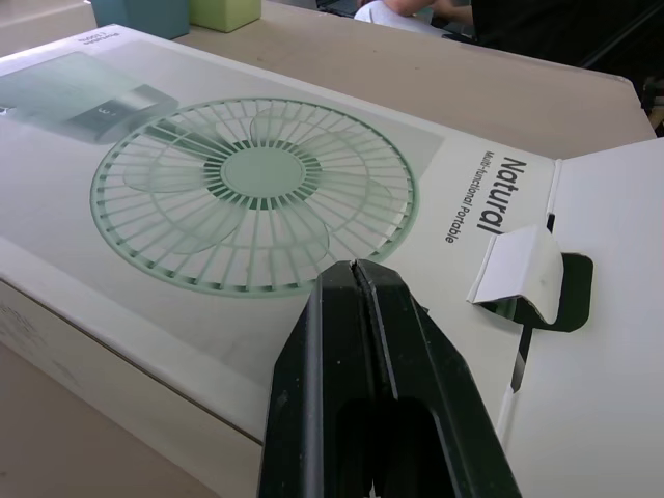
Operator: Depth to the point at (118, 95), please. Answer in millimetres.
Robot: 171
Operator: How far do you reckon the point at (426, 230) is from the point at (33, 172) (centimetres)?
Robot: 12.9
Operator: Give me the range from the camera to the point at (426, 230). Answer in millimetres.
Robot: 131
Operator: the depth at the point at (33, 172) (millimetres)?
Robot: 131
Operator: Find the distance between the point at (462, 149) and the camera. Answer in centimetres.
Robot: 16.6
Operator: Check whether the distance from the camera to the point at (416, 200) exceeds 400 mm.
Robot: Nope.
